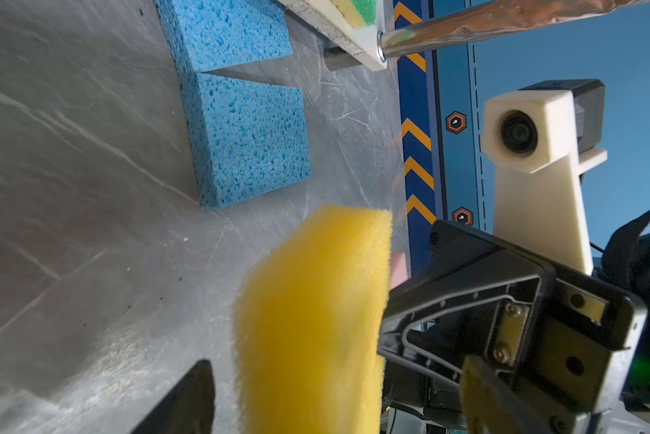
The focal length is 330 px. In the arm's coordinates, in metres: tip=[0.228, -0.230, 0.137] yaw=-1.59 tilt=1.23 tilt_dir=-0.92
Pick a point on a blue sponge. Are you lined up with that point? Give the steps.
Blue sponge: pixel (223, 22)
Spot straight below the gripper: (68, 335)
Gap right in the picture ~ 0.061 m
Gap up in the picture ~ 0.170 m
Picture right, in the arm's axes = (cos(yaw), sin(yaw)) = (cos(-1.59), sin(-1.59)) = (-0.019, -1.000)
Picture up, in the arm's axes = (-sin(yaw), cos(yaw)) = (1.000, -0.019)
Move = gap right * picture right + gap up * picture up = 0.061 * (-0.019, -1.000) + 0.170 * (1.000, -0.019) = (0.169, -0.064) m
Target = tip + move = (0.228, -0.230) + (0.169, -0.064) = (0.397, -0.294) m
Distance to move = sqrt(0.169**2 + (-0.064)**2) = 0.181 m
Lined up (within 0.02 m)? 0.181 >= 0.02, so no
